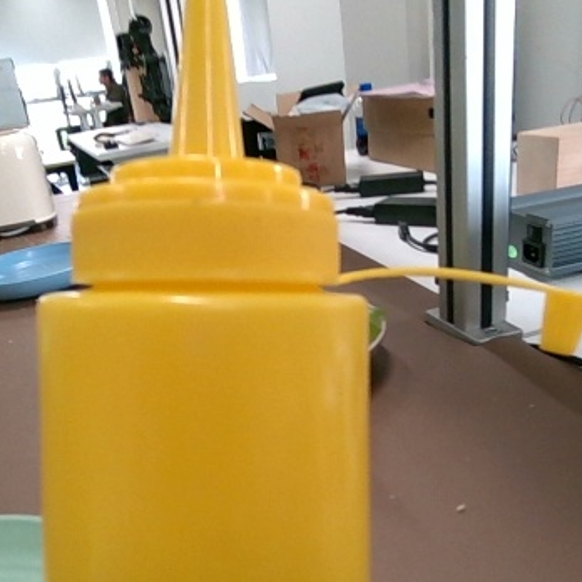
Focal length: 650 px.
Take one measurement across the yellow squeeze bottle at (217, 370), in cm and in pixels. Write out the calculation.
True size ≈ 4.4 cm
Opposite edges: (41, 372), (367, 370)
Size in the image = sqrt((367 - 41)^2 + (372 - 370)^2) = 326 px
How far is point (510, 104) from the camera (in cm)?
43.4
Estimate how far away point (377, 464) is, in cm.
36.9
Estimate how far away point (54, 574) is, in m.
0.088
